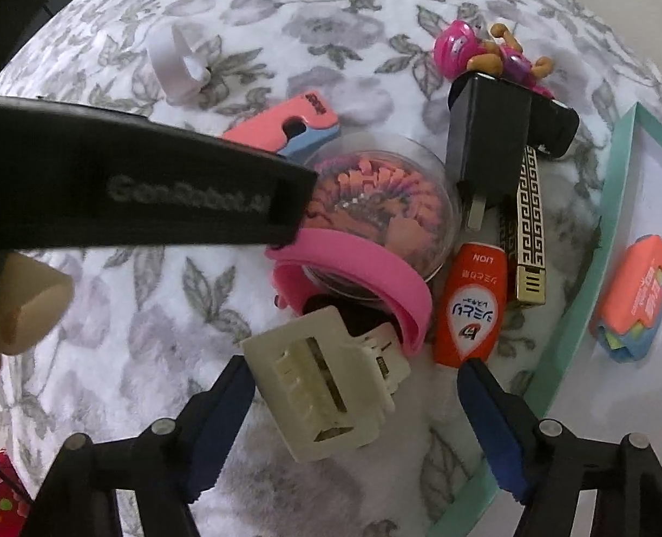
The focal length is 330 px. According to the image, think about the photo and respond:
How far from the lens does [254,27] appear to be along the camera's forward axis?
198mm

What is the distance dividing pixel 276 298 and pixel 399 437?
0.264 feet

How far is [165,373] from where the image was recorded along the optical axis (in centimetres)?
14.2

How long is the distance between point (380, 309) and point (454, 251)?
44 millimetres

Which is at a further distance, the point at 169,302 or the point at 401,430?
the point at 169,302

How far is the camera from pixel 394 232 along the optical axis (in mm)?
121

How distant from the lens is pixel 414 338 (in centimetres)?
11.3

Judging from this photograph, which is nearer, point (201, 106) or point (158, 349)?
point (158, 349)

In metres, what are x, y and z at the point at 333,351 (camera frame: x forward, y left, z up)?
(0.105, -0.001, -0.027)

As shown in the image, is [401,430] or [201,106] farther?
[201,106]

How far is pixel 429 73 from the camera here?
17.4cm

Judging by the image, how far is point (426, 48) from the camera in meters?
0.180

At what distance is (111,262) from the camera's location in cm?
15.8

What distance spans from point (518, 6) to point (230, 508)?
1.371 feet

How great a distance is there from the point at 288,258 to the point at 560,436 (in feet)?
0.313

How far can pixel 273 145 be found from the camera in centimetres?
14.4

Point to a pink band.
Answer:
[364,282]

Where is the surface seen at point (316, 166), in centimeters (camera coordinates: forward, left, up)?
(13.7, 0.6, 4.3)

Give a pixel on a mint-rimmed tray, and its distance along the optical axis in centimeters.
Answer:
(613,193), 12.5 centimeters
